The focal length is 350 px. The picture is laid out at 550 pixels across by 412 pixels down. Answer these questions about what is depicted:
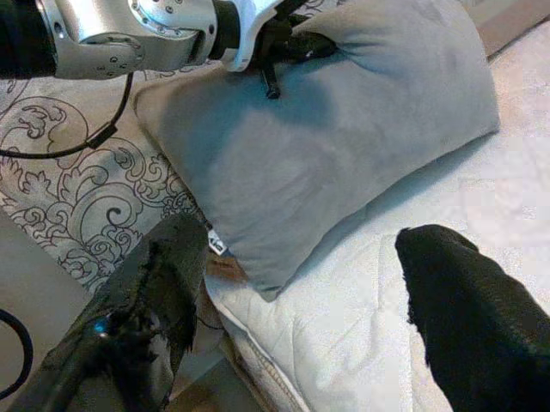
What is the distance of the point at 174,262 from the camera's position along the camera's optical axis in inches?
3.03

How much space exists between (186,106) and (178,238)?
0.300m

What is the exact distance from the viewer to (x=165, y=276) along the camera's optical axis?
0.235 feet

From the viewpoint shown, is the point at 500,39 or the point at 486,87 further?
the point at 500,39

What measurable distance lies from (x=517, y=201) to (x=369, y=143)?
0.188m

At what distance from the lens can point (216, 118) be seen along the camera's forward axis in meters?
0.349

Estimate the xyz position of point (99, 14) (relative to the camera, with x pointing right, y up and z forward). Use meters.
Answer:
(-0.115, 0.125, 0.230)

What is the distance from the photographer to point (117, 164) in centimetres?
37.2

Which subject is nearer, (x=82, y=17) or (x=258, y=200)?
(x=82, y=17)

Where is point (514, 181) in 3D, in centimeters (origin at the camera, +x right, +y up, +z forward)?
(28.8, 2.8, 42.3)

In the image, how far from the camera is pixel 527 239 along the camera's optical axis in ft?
1.177

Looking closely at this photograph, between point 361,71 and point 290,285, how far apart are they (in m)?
0.245

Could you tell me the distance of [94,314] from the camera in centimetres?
6.0

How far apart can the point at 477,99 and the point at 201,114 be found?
336mm

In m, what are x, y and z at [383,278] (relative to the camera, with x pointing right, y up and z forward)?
(0.115, -0.077, 0.371)

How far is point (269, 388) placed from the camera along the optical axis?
1.411ft

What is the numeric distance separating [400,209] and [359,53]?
0.192m

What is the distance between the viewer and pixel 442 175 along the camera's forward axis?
464 mm

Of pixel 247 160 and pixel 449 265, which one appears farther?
pixel 247 160

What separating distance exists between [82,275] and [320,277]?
255 mm

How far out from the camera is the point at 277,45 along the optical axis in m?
0.337

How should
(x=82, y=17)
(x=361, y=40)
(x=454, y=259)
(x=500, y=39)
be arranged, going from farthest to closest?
1. (x=500, y=39)
2. (x=361, y=40)
3. (x=82, y=17)
4. (x=454, y=259)

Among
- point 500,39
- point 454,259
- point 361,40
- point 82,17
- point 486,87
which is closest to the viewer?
point 454,259
